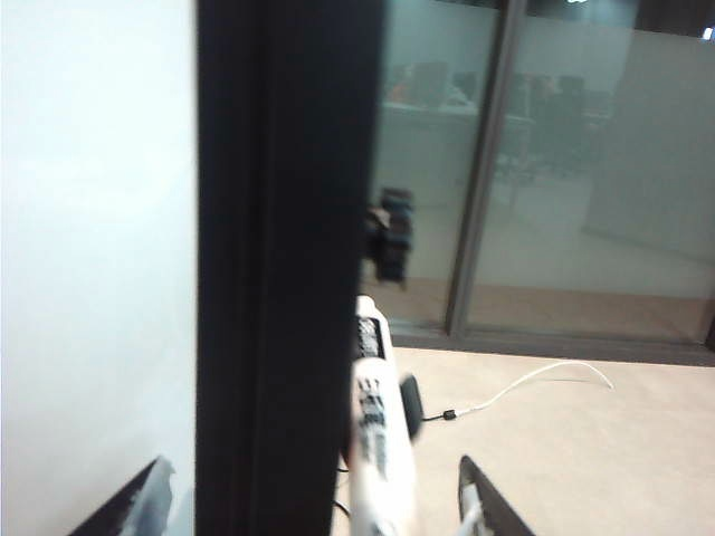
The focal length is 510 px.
farther item, point (649, 455) vs point (507, 335) = point (507, 335)
farther item, point (422, 459) vs point (442, 153) = point (442, 153)
depth of point (612, 124) = 1.61 m
